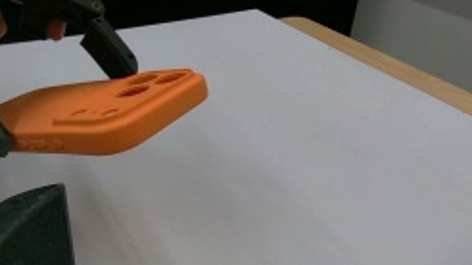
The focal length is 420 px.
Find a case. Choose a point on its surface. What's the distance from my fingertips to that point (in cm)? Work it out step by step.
Where the fingertips would meet: pixel (268, 194), depth ≈ 11.2 cm
Case: pixel (89, 118), depth ≈ 17.1 cm
Ahead = object depth - fingertip depth = 17.1 - 11.2 = 5.9 cm
Right of the fingertips ≈ -6.9 cm
Down from the fingertips ≈ -2.8 cm
Distance = √(ahead² + right² + down²) = √(5.9² + (-6.9)² + (-2.8)²) = 9.5 cm
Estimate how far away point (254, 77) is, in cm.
49.8
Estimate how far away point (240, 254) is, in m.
0.276
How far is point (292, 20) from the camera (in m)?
0.753
